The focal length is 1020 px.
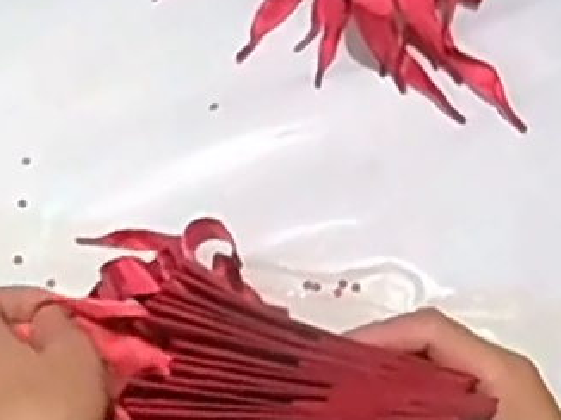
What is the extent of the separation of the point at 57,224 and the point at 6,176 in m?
0.045

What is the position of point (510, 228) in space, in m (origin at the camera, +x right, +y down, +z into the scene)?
(0.135, 0.011, 0.592)

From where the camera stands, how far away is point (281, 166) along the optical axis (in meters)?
0.613

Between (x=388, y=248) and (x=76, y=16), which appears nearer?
(x=388, y=248)

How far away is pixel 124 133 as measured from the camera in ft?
2.048

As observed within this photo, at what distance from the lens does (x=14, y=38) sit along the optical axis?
0.650m

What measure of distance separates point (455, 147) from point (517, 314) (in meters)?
0.109

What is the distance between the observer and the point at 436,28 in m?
0.609

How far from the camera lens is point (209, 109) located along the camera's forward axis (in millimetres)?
628

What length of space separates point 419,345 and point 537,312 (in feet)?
0.492

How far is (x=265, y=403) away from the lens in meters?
0.432

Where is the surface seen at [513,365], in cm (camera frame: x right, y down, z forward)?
(10.4, 6.9, 45.1)

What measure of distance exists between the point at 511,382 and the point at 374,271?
0.513ft

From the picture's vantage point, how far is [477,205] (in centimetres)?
59.8

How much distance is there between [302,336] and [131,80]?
0.260 meters

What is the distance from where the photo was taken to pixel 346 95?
62.3 centimetres

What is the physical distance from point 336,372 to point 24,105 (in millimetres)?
300

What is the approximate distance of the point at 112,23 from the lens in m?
0.650

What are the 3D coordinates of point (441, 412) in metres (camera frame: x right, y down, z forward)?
(0.067, 0.084, 0.425)
